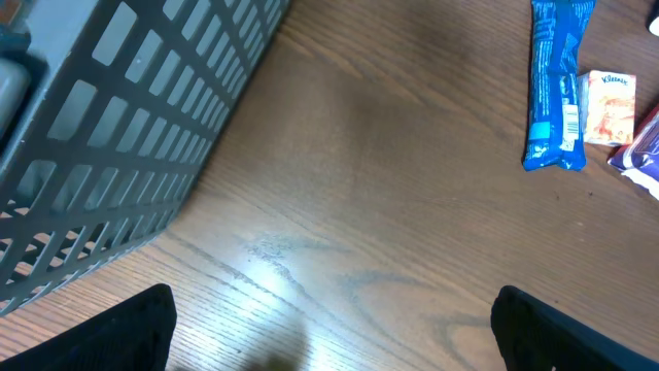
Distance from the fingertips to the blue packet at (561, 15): 0.423 m.
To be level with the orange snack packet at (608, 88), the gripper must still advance 0.292 m.
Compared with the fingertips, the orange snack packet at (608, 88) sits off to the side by 0.294 m right.
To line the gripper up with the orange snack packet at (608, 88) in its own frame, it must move 0.011 m up.
